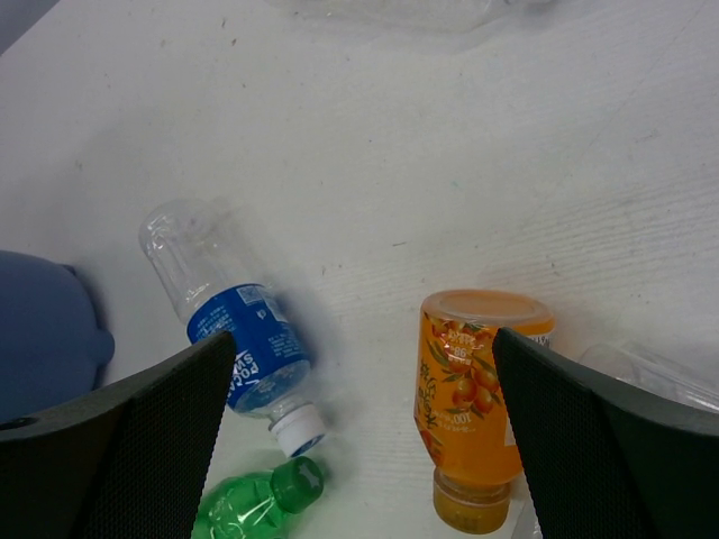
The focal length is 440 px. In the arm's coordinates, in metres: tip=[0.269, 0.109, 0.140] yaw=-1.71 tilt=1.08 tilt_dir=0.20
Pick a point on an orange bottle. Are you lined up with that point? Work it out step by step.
Orange bottle: at (461, 412)
Where the gripper would land if lowered straight down: (436, 328)
Offset right in the image ~ 0.009 m
Offset up in the image ~ -0.038 m
Image right, in the arm's axes = (cos(yaw), sin(yaw)) = (cos(-1.71), sin(-1.71)) = (-0.139, -0.990)
Image up, in the arm's axes = (-sin(yaw), cos(yaw)) = (0.990, -0.139)
Move = offset right * image right + offset up * image up = 0.009 * (-0.139, -0.990) + (-0.038) * (0.990, -0.139) = (-0.039, -0.004) m
New position = tip + move = (0.269, 0.109) + (-0.039, -0.004) = (0.230, 0.105) m
Distance to move = sqrt((-0.039)**2 + (-0.004)**2) = 0.039 m
Lined up (within 0.02 m)? 0.039 >= 0.02, so no
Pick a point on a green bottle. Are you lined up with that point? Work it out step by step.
Green bottle: at (253, 505)
Where the gripper would land if lowered straight down: (436, 328)
Offset right in the image ~ -0.159 m
Offset up in the image ~ -0.127 m
Image right, in the arm's axes = (cos(yaw), sin(yaw)) = (cos(-1.71), sin(-1.71)) = (-0.139, -0.990)
Image up, in the arm's axes = (-sin(yaw), cos(yaw)) = (0.990, -0.139)
Move = offset right * image right + offset up * image up = -0.159 * (-0.139, -0.990) + (-0.127) * (0.990, -0.139) = (-0.104, 0.175) m
New position = tip + move = (0.269, 0.109) + (-0.104, 0.175) = (0.165, 0.284) m
Distance to move = sqrt((-0.104)**2 + 0.175**2) = 0.204 m
Lined up (within 0.02 m)? 0.204 >= 0.02, so no
